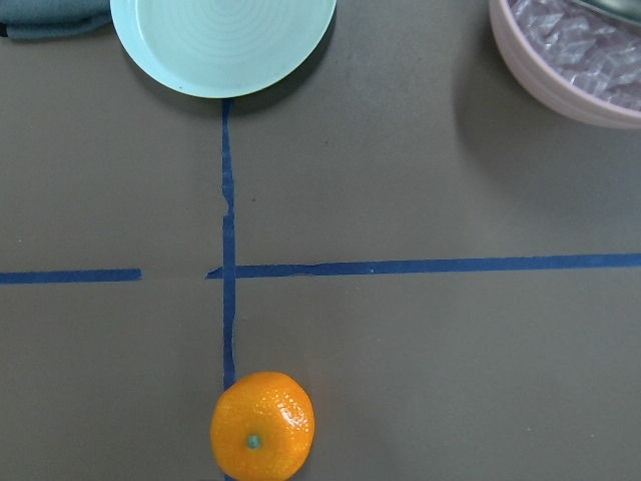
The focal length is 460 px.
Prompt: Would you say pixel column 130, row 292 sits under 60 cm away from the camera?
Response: yes

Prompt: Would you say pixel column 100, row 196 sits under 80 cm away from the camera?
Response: yes

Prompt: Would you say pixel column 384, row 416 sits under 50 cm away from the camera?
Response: yes

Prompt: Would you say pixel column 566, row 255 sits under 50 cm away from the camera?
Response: yes

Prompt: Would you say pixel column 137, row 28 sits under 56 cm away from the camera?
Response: yes

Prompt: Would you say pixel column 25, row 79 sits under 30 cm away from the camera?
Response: no

